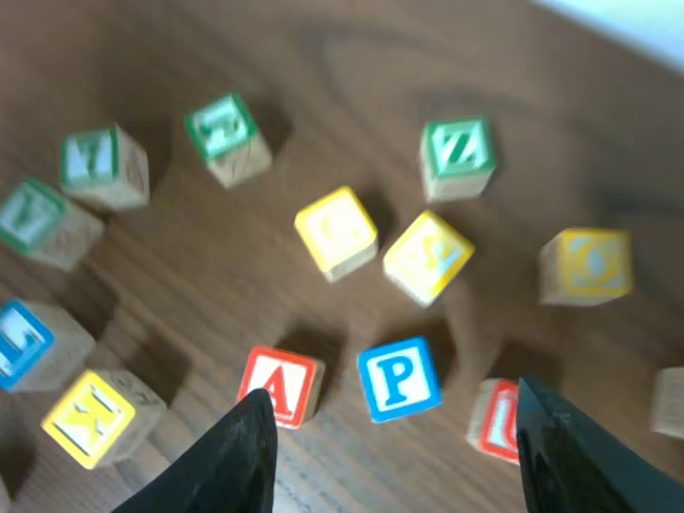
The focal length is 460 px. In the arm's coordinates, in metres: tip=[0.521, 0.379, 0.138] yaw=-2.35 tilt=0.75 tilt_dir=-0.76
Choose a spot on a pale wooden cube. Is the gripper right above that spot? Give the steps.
Pale wooden cube: at (50, 230)
Going straight down, the gripper lands at: (387, 416)
Gap right in the picture: about -0.164 m
Gap up in the picture: about 0.083 m
Picture right, in the arm's axes = (cos(yaw), sin(yaw)) = (cos(-2.35), sin(-2.35)) = (-0.703, -0.711)
Picture up, in the arm's axes = (-sin(yaw), cos(yaw)) = (0.711, -0.703)
Move = gap right * picture right + gap up * picture up = -0.164 * (-0.703, -0.711) + 0.083 * (0.711, -0.703) = (0.174, 0.058) m
New position = tip + move = (0.521, 0.379) + (0.174, 0.058) = (0.695, 0.437) m
Distance to move = sqrt(0.174^2 + 0.058^2) = 0.183 m
Lined up (within 0.02 m)? 0.183 >= 0.02, so no
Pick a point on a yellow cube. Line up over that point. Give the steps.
Yellow cube: at (335, 227)
Going straight down, the gripper lands at: (387, 416)
Gap right in the picture: about -0.025 m
Gap up in the picture: about 0.084 m
Picture right, in the arm's axes = (cos(yaw), sin(yaw)) = (cos(-2.35), sin(-2.35)) = (-0.703, -0.711)
Picture up, in the arm's axes = (-sin(yaw), cos(yaw)) = (0.711, -0.703)
Move = gap right * picture right + gap up * picture up = -0.025 * (-0.703, -0.711) + 0.084 * (0.711, -0.703) = (0.077, -0.041) m
New position = tip + move = (0.521, 0.379) + (0.077, -0.041) = (0.598, 0.338) m
Distance to move = sqrt(0.077^2 + (-0.041)^2) = 0.087 m
Lined up to begin with (within 0.02 m)? 0.087 >= 0.02, so no
